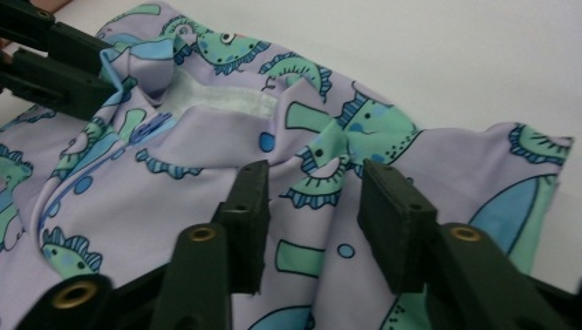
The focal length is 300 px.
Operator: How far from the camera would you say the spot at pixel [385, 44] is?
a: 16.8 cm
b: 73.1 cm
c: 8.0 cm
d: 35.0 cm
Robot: a
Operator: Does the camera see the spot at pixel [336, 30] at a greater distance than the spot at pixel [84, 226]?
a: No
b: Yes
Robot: b
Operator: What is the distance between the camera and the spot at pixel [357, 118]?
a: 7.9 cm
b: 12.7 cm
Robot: b
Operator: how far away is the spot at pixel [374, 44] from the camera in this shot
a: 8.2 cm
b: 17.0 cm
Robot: b
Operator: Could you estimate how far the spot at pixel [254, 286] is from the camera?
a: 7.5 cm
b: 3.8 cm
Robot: a
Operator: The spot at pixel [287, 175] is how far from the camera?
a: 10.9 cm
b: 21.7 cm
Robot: a
